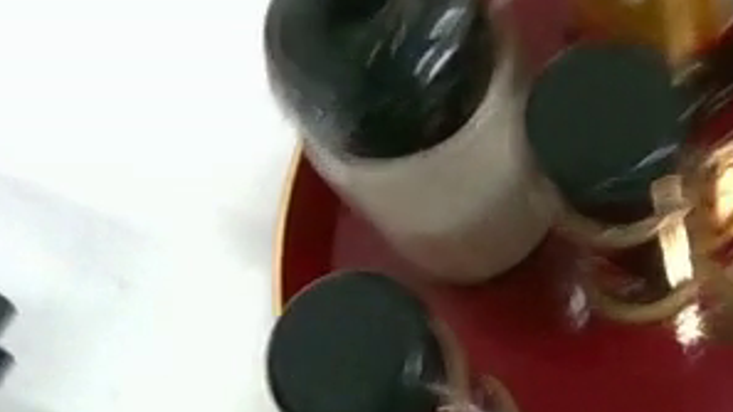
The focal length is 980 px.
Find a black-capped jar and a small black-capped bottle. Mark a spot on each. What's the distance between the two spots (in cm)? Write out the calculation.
Black-capped jar: pixel (371, 378), depth ≈ 21.4 cm
Small black-capped bottle: pixel (605, 127), depth ≈ 21.8 cm
Gap across the image ≈ 7.7 cm
Depth gap = 21.8 − 21.4 = 0.4 cm
Straight-line distance = √(gap across the image² + depth gap²) = √(7.7² + 0.4²) = 7.7 cm
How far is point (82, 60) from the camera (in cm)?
39.7
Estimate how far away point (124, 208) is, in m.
0.372
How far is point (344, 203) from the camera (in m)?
0.346
